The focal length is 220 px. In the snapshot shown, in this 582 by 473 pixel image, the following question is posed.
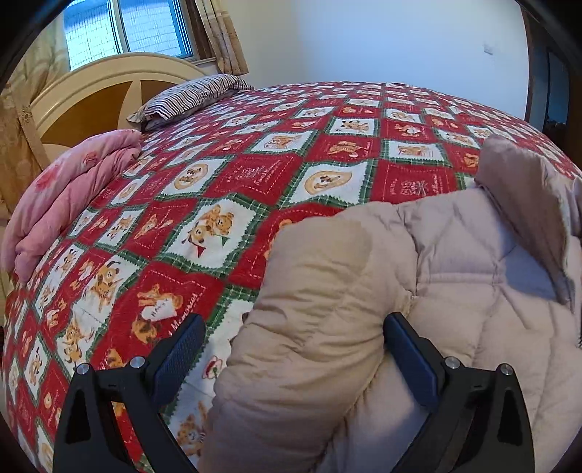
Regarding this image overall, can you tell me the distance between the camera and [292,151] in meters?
0.27

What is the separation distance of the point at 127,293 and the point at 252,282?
0.12m

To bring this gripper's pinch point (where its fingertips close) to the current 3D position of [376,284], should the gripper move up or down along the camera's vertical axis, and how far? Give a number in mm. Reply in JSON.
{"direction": "up", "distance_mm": 20}

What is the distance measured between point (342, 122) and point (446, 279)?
33.8 centimetres

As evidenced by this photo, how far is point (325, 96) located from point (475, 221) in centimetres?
61.6

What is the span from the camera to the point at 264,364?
77mm

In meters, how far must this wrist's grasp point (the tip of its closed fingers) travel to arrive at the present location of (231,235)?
0.09

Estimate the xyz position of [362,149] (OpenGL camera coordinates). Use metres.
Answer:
(0.091, 0.132, -0.262)

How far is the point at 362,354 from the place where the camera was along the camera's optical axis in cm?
8.1

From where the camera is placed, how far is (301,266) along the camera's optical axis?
0.09m

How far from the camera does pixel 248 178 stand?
9.41 inches

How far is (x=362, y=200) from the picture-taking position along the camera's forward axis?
0.20 meters

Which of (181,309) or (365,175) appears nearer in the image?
(181,309)

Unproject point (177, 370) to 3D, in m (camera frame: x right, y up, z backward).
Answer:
(-0.048, -0.049, -0.074)

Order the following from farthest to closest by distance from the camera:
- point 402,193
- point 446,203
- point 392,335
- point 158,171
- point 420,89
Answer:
1. point 420,89
2. point 158,171
3. point 402,193
4. point 446,203
5. point 392,335

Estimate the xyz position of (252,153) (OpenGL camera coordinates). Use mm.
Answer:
(-56, 134, -285)

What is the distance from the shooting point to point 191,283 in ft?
0.52

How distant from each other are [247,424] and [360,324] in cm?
6.2

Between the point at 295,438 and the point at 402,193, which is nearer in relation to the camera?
the point at 295,438

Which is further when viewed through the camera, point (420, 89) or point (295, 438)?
point (420, 89)

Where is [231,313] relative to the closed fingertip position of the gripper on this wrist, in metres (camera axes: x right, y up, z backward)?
(-0.041, -0.007, -0.013)

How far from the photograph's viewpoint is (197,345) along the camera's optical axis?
3.85 inches

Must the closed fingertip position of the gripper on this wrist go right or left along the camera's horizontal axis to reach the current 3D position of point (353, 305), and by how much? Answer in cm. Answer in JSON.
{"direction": "right", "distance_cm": 2.5}

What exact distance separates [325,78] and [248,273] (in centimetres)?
189.6

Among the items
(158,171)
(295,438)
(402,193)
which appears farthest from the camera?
(158,171)

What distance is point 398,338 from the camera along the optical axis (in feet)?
0.28
